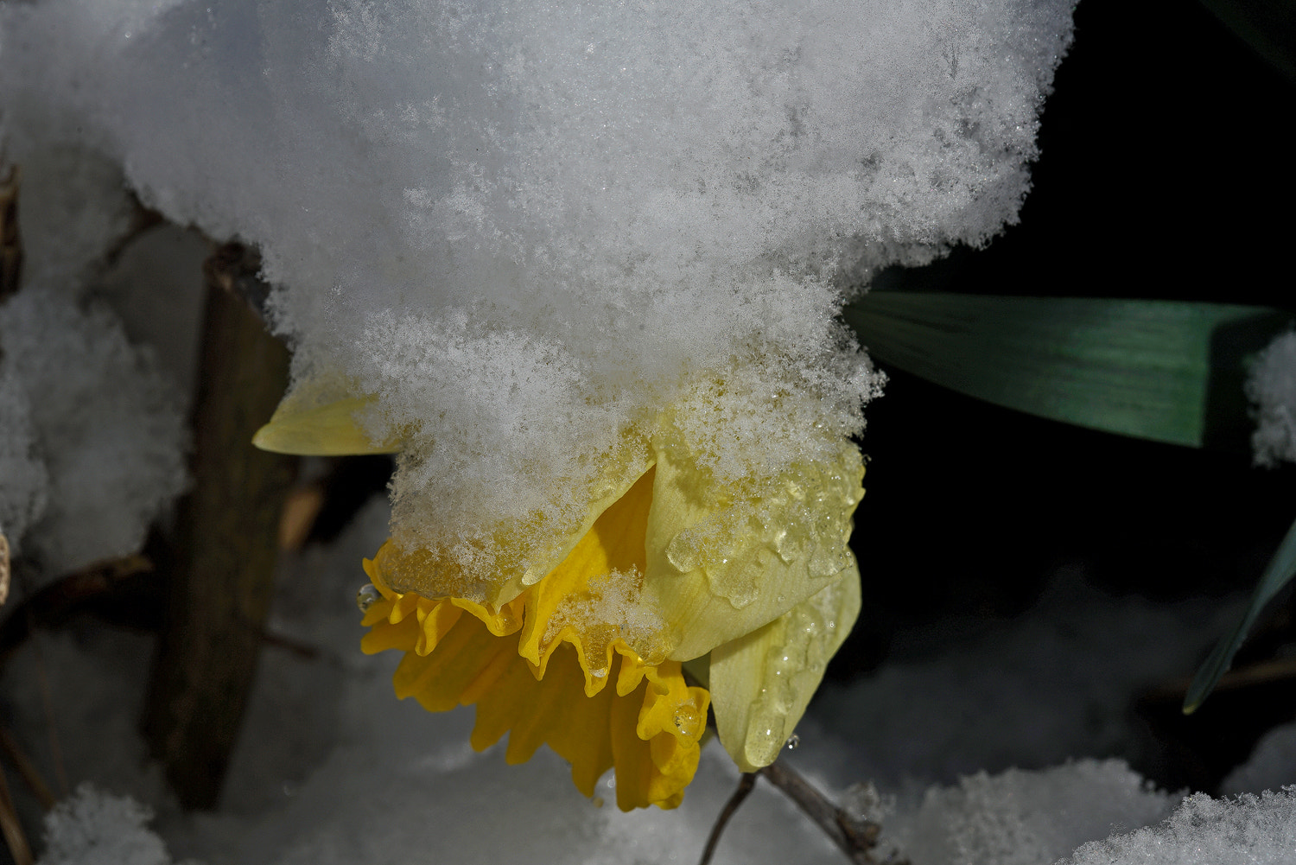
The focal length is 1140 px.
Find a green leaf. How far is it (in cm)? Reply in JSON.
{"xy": [1081, 358], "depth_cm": 14.5}
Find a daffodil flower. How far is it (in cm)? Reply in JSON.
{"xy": [624, 611], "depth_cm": 13.4}
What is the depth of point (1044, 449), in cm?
21.4
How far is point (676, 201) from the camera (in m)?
0.127
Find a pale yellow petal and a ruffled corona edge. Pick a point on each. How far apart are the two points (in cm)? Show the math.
Pale yellow petal: at (744, 548), depth ≈ 13.1 cm
Ruffled corona edge: at (546, 691), depth ≈ 14.9 cm
Gap across the image ≈ 3.2 cm
Depth gap = 14.9 − 13.1 = 1.8 cm
Distance = √(gap across the image² + depth gap²) = √(3.2² + 1.8²) = 3.7 cm
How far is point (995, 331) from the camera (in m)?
0.143
